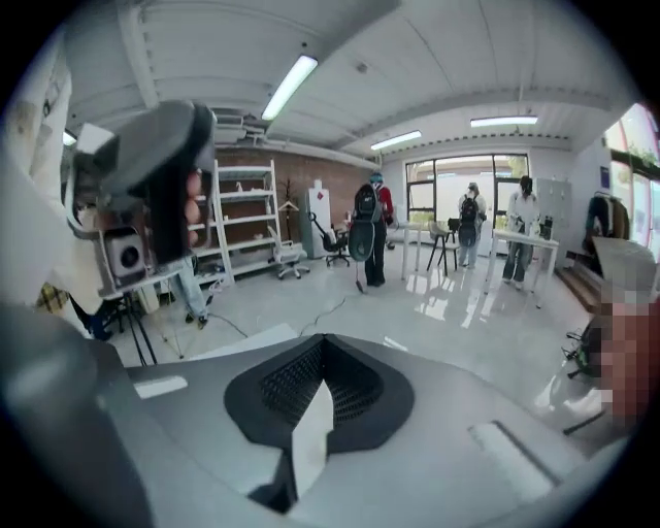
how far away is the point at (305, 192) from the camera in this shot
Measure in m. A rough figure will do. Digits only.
3.1

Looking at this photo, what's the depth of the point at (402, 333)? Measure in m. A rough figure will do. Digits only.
1.2

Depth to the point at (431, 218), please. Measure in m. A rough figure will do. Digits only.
4.3

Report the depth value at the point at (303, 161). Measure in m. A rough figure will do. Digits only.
3.5

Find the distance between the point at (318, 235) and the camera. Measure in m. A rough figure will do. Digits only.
3.4

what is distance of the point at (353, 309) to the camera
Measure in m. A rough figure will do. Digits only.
1.6

